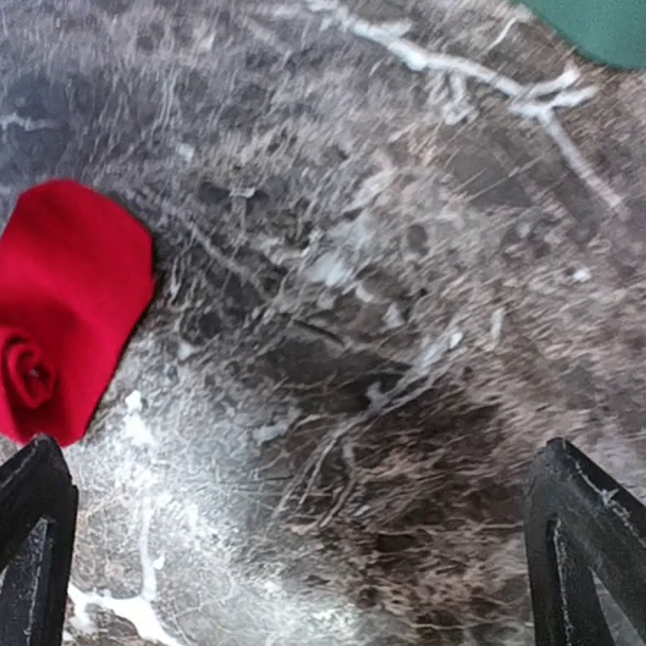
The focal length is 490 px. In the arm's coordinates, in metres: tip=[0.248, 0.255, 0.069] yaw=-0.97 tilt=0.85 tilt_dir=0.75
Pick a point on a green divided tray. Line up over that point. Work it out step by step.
Green divided tray: at (622, 7)
Going straight down, the gripper lands at: (338, 452)
Gap right in the image ≈ 0.096 m
Gap up in the image ≈ 0.123 m
Image right, in the arm's axes = (cos(yaw), sin(yaw)) = (cos(-0.97), sin(-0.97)) = (0.565, -0.825)
Image up, in the arm's axes = (-sin(yaw), cos(yaw)) = (0.825, 0.565)
Move = gap right × image right + gap up × image up = 0.096 × (0.565, -0.825) + 0.123 × (0.825, 0.565) = (0.156, -0.010) m
New position = tip + move = (0.248, 0.255) + (0.156, -0.010) = (0.404, 0.245) m
Length of the move = √(0.156² + (-0.010)²) = 0.156 m
Lined up before the move (within 0.02 m)? 0.156 ≥ 0.02, so no
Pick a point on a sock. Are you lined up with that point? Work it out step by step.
Sock: at (29, 356)
Going straight down, the gripper lands at: (338, 452)
Gap right in the image ≈ -0.094 m
Gap up in the image ≈ 0.026 m
Image right, in the arm's axes = (cos(yaw), sin(yaw)) = (cos(-0.97), sin(-0.97)) = (0.565, -0.825)
Image up, in the arm's axes = (-sin(yaw), cos(yaw)) = (0.825, 0.565)
Move = gap right × image right + gap up × image up = -0.094 × (0.565, -0.825) + 0.026 × (0.825, 0.565) = (-0.032, 0.092) m
New position = tip + move = (0.248, 0.255) + (-0.032, 0.092) = (0.216, 0.347) m
Length of the move = √((-0.032)² + 0.092²) = 0.097 m
Lined up (within 0.02 m)? 0.097 ≥ 0.02, so no
